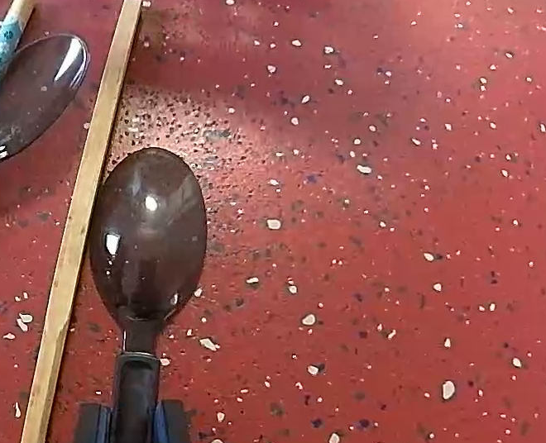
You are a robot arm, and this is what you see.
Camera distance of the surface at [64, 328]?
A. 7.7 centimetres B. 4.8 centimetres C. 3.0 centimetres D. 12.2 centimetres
D

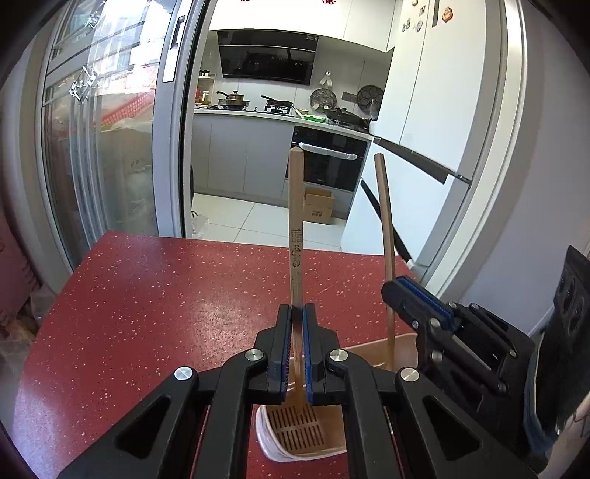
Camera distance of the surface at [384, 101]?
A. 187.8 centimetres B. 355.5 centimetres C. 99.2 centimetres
C

